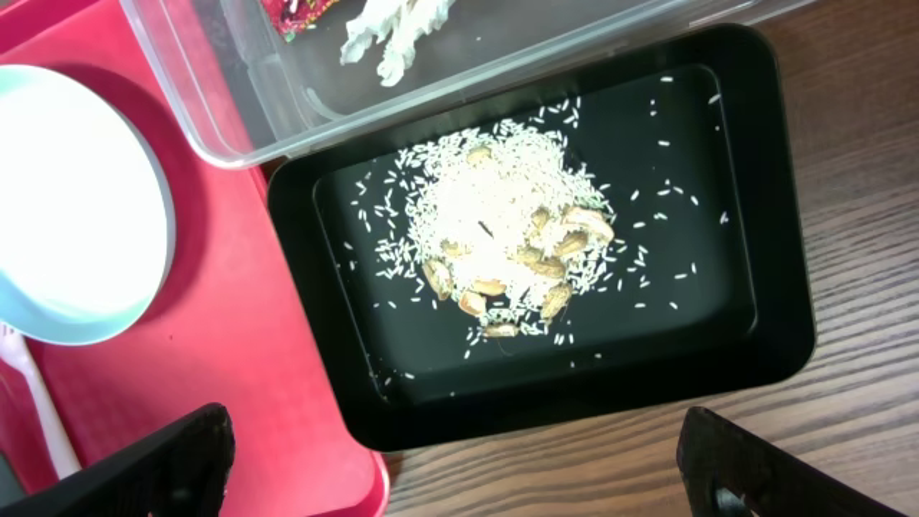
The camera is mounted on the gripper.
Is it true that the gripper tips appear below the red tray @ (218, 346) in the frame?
Yes.
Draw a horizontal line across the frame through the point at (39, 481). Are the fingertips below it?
No.
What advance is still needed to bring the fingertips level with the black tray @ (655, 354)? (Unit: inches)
The black tray @ (655, 354): 6.6 inches.
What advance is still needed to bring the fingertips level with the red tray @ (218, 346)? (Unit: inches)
The red tray @ (218, 346): 7.9 inches.
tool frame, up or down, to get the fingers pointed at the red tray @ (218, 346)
You'd move down.
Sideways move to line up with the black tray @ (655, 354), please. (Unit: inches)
It comes to 4.9 inches right.
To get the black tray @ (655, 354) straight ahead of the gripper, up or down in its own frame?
Go down.
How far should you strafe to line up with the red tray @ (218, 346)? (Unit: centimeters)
Around 17.0 centimeters left.
